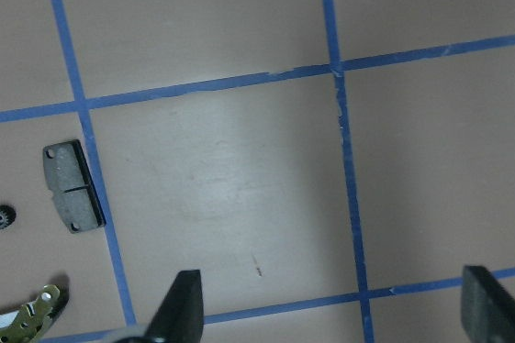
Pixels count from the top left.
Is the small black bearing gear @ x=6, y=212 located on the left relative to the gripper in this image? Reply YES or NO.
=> YES
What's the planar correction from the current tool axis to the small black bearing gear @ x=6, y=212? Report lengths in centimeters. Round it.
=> 29 left, 5 down
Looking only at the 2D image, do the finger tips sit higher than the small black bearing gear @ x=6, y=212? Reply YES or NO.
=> NO
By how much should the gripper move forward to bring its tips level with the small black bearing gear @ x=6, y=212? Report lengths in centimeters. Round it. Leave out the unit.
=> 24
